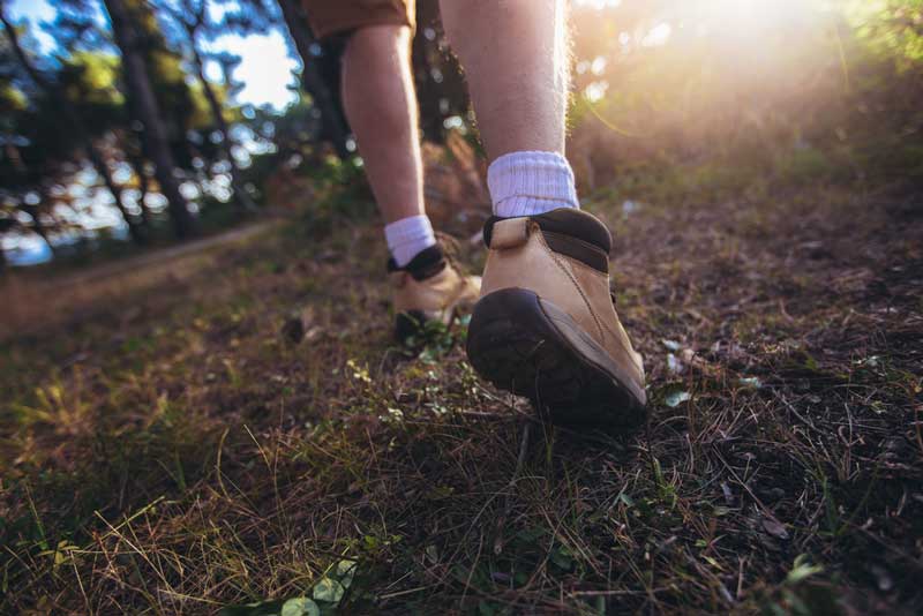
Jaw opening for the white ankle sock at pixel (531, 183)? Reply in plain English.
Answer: roughly 84 mm
